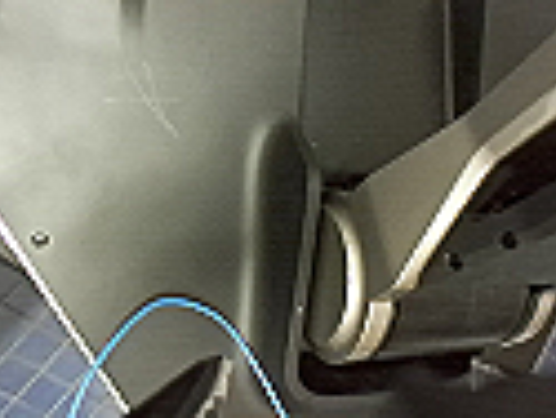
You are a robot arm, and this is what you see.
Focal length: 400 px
[INFO] sensor-to-point at 95,20 distance: 26.9 cm.
[INFO] depth reading for the point at 153,73: 28.4 cm.
[INFO] the point at 135,131 range from camera: 28.1 cm.
